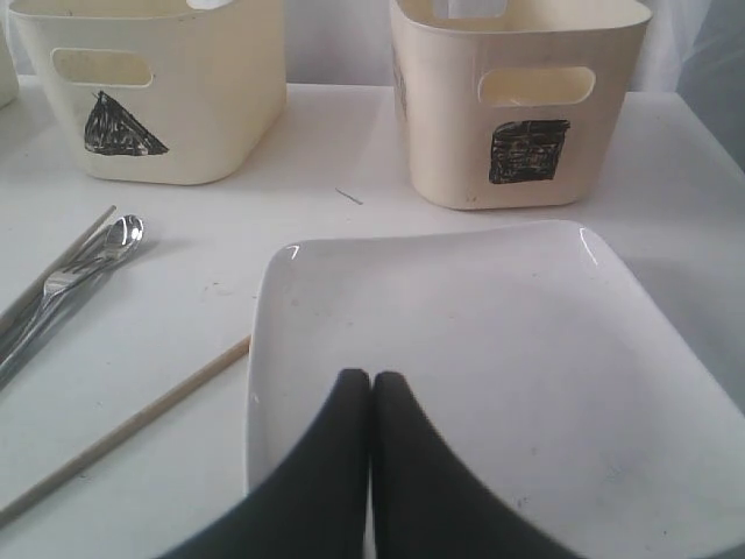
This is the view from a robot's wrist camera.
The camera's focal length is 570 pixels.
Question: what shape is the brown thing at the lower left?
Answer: long, thin and straight

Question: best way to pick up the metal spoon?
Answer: pinch it across the handle

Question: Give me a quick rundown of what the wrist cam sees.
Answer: A big white tray-like plate sits empty on a white table, with the dark gripper poking in at the bottom. Two cream bins with handle slots and black scribbled patches stand behind it. On the left there's a thin brown stick and some metal cutlery.

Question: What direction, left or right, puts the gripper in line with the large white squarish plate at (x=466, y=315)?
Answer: right

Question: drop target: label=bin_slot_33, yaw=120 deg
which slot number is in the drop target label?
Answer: The drop target label has slot number 33.

